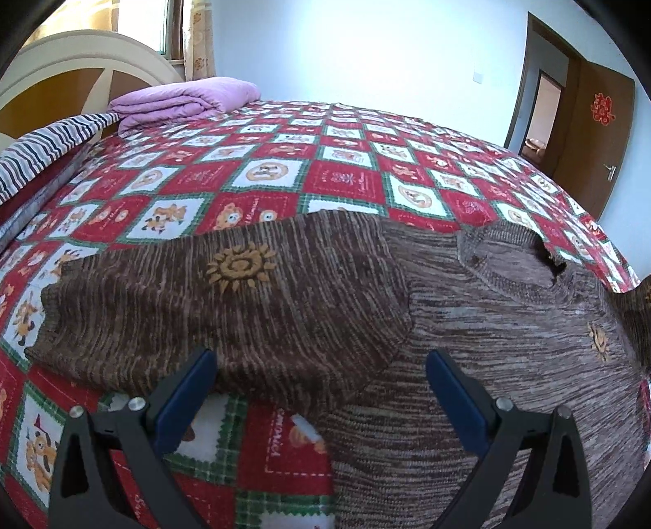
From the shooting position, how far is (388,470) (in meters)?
0.09

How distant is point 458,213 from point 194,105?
81.5 centimetres

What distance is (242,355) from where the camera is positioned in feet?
0.41

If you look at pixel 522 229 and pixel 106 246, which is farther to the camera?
pixel 522 229

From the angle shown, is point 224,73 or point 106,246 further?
point 224,73

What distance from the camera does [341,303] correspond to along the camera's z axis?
0.526ft

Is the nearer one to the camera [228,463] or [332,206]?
[228,463]

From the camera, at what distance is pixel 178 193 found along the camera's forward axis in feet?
0.88

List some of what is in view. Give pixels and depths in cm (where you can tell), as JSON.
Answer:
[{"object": "brown knitted sweater", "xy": [470, 352], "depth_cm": 14.2}, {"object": "striped pillow", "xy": [43, 150]}, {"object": "folded purple blanket", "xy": [182, 101], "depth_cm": 60.0}, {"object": "headboard", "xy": [80, 72]}, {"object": "red patchwork bedspread", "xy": [347, 179], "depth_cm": 31.2}]

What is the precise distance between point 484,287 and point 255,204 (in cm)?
23.7

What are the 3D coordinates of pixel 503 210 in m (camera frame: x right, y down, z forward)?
(0.290, -0.091, 0.328)

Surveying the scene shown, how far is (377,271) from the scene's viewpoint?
0.18m

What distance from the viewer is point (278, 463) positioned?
8.9 cm

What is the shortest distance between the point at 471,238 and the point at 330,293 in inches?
6.76

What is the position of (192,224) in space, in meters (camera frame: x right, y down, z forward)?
(-0.131, -0.040, 0.222)

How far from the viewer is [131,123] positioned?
0.61 meters

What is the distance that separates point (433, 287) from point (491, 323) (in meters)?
0.06

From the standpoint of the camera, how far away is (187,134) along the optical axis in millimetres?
486
